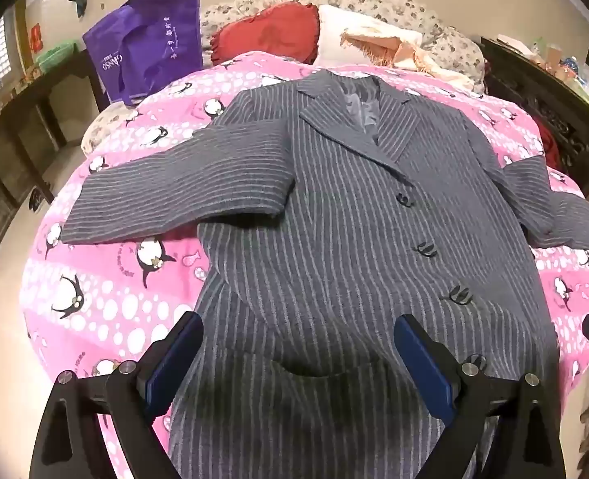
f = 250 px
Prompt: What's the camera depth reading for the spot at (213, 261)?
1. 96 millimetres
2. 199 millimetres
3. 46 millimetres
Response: 2

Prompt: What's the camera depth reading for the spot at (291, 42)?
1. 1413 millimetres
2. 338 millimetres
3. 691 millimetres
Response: 3

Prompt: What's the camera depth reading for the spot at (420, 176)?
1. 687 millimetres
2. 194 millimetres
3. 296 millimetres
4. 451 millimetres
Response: 3

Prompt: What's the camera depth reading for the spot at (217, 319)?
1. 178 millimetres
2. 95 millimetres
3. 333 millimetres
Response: 1

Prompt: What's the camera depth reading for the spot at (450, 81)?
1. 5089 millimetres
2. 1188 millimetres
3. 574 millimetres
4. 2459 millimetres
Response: 3

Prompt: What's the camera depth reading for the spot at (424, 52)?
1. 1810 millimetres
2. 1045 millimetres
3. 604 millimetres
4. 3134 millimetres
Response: 3

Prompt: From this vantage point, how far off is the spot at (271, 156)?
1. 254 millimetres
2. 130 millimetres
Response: 1

